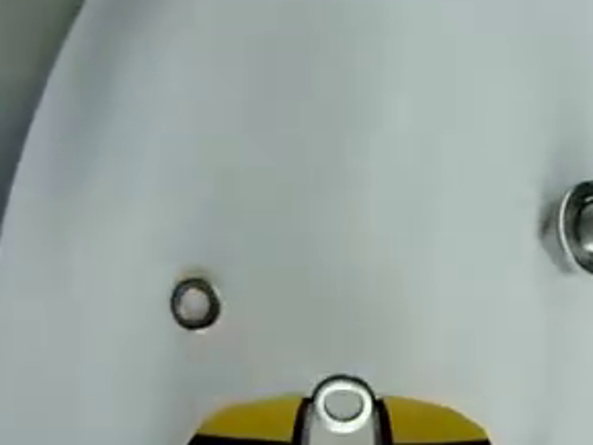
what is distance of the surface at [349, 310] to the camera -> 0.149 m
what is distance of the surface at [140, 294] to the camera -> 0.155 m
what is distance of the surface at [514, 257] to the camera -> 0.148 m
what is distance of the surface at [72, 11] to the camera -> 0.191 m
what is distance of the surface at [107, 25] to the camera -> 0.183 m
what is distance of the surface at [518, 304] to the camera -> 0.144 m
